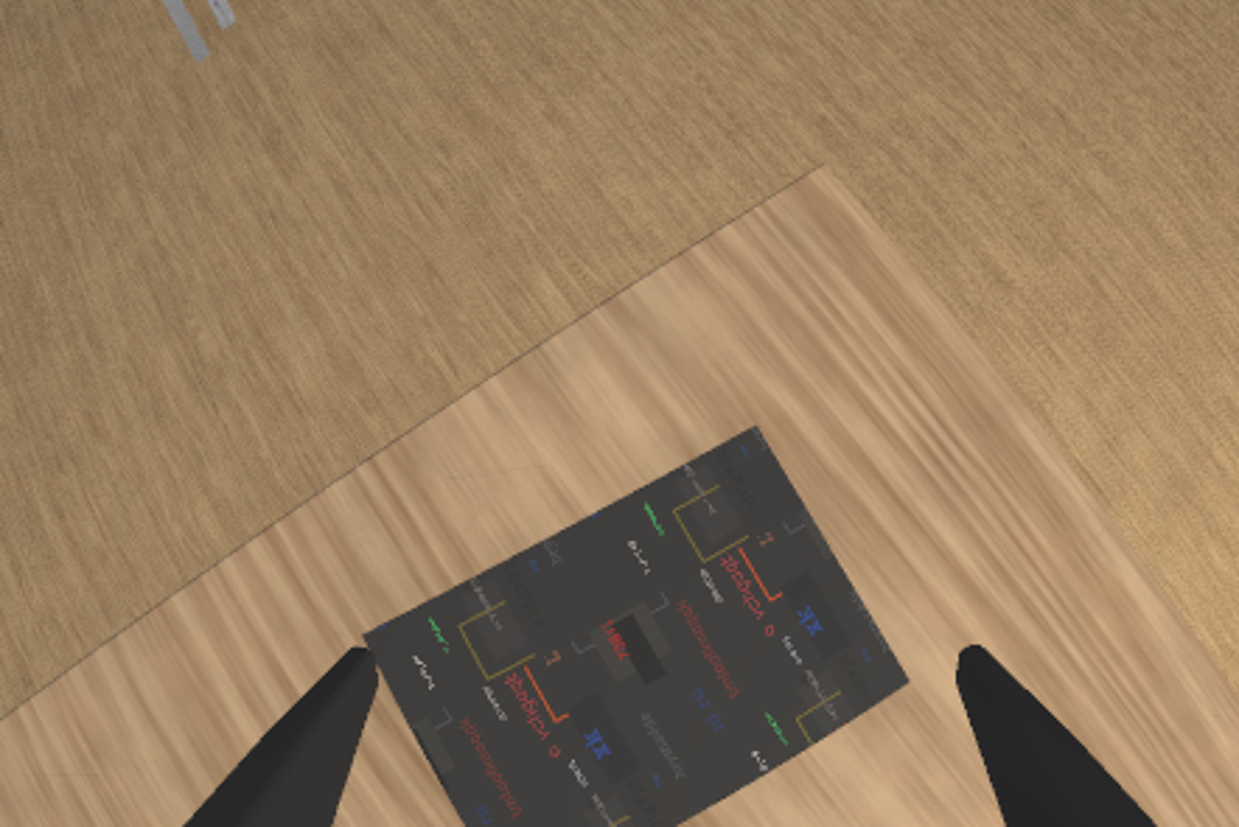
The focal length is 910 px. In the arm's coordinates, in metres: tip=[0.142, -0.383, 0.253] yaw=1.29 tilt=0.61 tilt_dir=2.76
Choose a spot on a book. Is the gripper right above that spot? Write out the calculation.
Book: pixel (637, 663)
Going straight down, the gripper lands at: (627, 667)
Offset right in the image ≈ 0.004 m
Offset up in the image ≈ 0.002 m
Image right, in the arm's axes = (cos(yaw), sin(yaw)) = (cos(1.29), sin(1.29)) = (0.277, 0.961)
Image up, in the arm's axes = (-sin(yaw), cos(yaw)) = (-0.961, 0.277)
Move = offset right × image right + offset up × image up = 0.004 × (0.277, 0.961) + 0.002 × (-0.961, 0.277) = (-0.001, 0.004) m
Goal = tip + move = (0.142, -0.383) + (-0.001, 0.004) = (0.141, -0.379) m
Distance to move = √((-0.001)² + 0.004²) = 0.004 m
Lined up (within 0.02 m)? 0.004 < 0.02, so yes
